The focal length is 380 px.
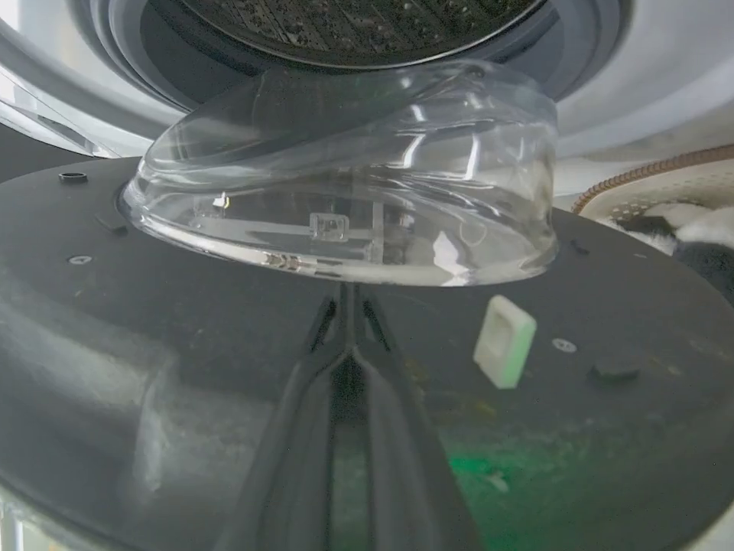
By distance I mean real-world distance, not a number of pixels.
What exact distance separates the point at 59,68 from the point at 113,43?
2.75 inches

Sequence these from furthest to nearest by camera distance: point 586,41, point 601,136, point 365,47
point 365,47
point 601,136
point 586,41

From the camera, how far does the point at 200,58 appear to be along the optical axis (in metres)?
0.314

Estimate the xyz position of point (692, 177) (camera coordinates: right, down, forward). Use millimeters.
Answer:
(319, -97, 380)

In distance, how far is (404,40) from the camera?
0.385m

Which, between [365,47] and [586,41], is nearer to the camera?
[586,41]

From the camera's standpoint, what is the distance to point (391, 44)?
39.0cm

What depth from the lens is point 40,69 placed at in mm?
253

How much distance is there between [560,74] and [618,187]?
23.3 cm

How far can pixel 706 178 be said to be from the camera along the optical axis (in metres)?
0.376

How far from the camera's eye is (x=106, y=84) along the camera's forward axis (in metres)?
0.285

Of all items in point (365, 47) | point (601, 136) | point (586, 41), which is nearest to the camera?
point (586, 41)

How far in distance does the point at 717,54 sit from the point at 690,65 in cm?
1.6

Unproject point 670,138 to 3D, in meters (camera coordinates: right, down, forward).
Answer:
(0.248, -0.113, 0.316)

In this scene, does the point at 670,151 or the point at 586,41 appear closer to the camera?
the point at 586,41

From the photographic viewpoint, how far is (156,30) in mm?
254

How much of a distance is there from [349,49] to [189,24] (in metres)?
0.167

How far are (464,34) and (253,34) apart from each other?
20.4cm

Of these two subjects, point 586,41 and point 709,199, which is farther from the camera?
point 709,199

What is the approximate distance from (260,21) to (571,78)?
11.50 inches

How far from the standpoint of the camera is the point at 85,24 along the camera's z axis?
0.211 metres

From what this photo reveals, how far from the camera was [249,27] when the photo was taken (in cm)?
35.8

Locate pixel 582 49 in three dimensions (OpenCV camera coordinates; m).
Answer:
(0.131, -0.137, 0.231)
